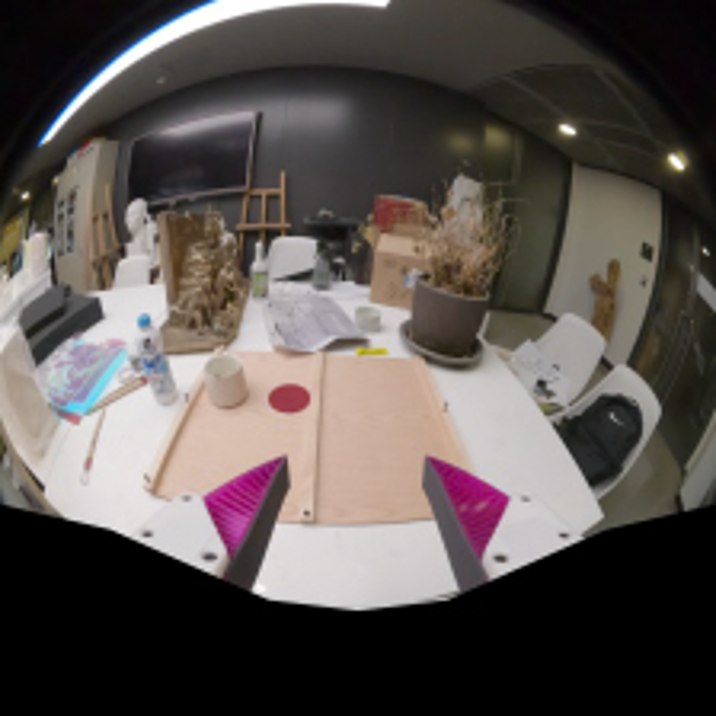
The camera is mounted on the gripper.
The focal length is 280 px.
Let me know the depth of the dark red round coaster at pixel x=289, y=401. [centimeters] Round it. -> 57 cm
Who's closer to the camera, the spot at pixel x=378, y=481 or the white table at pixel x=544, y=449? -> the spot at pixel x=378, y=481
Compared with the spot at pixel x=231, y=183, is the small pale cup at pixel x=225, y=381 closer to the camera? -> yes
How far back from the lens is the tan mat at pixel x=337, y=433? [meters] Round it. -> 0.52 m
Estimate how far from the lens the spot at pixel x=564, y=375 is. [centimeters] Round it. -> 123 cm
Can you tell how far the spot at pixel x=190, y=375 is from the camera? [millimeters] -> 603 mm
